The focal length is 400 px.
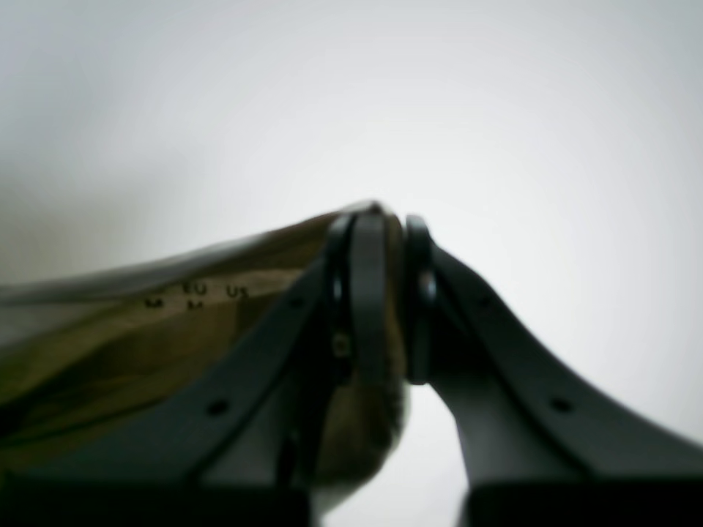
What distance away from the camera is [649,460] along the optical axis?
4.6 cm

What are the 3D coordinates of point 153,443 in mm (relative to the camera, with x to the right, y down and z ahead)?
(-26, 24, 56)

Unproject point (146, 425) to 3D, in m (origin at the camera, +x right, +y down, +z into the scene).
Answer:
(-0.028, 0.023, 0.059)

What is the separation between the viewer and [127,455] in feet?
0.176

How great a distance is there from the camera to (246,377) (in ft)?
0.223

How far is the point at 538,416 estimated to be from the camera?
54 mm

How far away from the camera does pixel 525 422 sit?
2.17 inches

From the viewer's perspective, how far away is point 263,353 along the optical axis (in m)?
0.073

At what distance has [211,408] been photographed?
63 millimetres

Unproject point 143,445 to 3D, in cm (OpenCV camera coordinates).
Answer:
(-2.7, 2.4, 5.5)

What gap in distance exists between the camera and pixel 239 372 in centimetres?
6.9

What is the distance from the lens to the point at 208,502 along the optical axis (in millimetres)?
41
